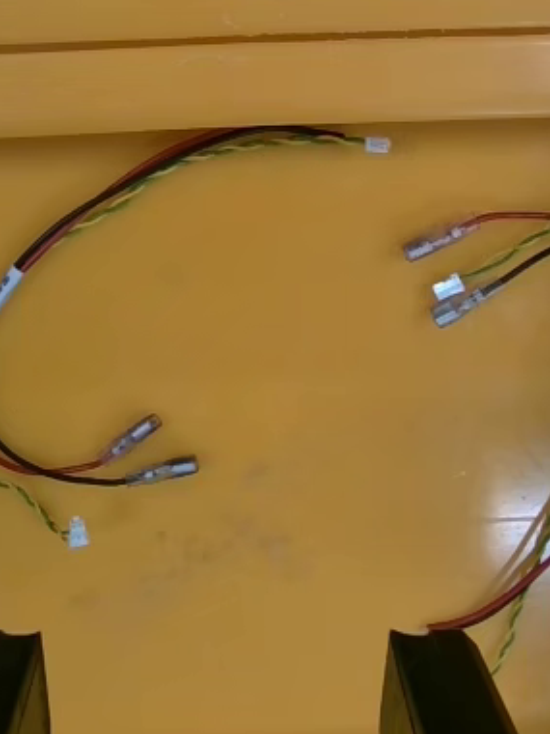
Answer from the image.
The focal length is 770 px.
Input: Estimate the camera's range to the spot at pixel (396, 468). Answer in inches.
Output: 9.9 inches
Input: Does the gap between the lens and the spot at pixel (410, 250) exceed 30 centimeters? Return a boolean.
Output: false
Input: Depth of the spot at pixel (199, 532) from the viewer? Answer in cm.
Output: 25.3 centimeters
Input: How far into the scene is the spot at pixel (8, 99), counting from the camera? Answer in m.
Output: 0.132 meters
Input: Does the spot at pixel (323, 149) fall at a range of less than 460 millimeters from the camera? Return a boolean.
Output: true
